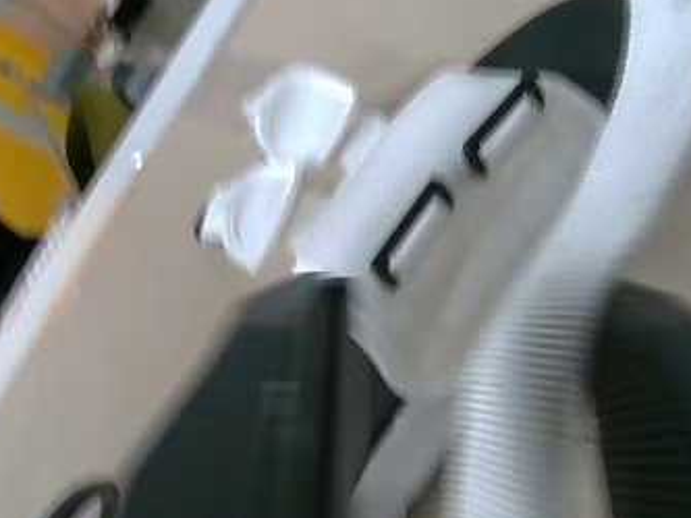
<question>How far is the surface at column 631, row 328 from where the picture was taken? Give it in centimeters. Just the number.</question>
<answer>7.8</answer>
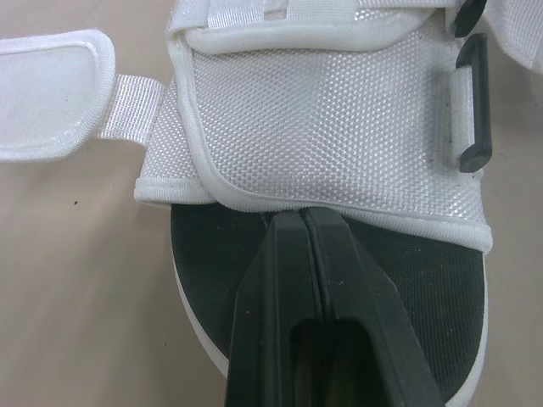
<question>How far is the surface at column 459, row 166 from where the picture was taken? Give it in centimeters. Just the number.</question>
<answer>8.9</answer>
